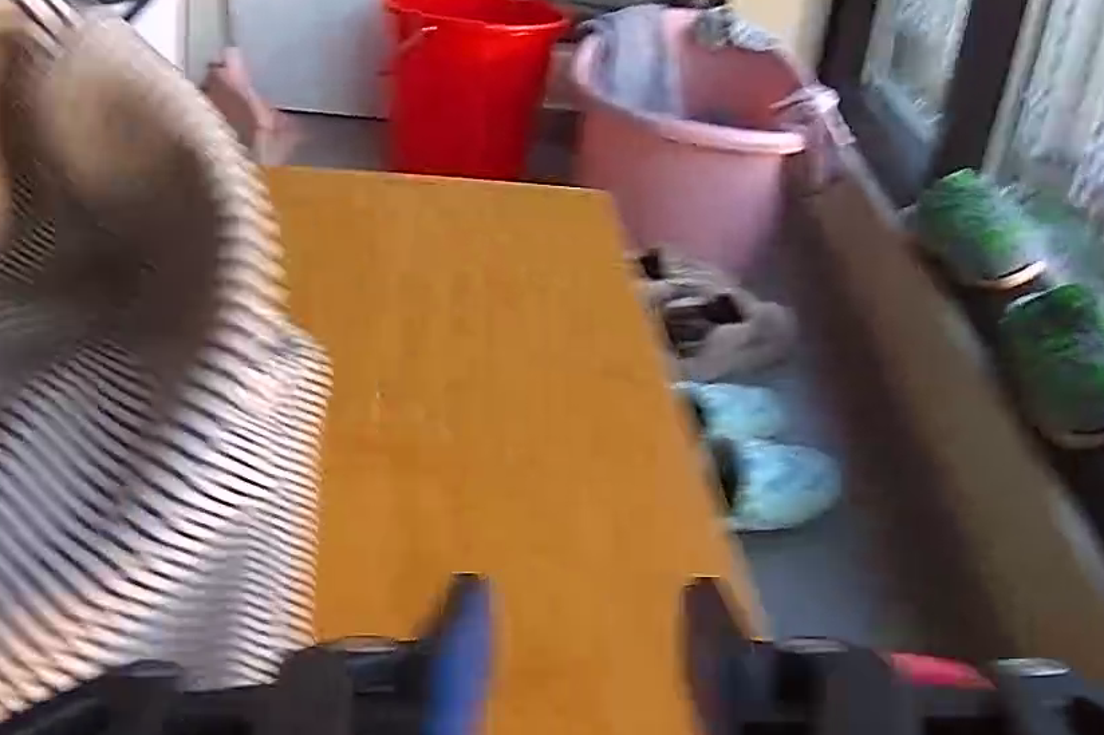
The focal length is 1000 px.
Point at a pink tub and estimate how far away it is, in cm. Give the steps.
Location: (692, 185)
Endpoints: (573, 96), (783, 173)
Span in pixels = sqrt((783 - 573)**2 + (173 - 96)**2) = 224 px
Real span ~ 34.0 cm
Depth = focal length * real span / span in pixels = 1000 * 34.0 / 224 = 151.8 cm
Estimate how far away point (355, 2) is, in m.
1.848
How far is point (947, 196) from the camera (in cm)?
117.1
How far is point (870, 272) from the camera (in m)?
1.375
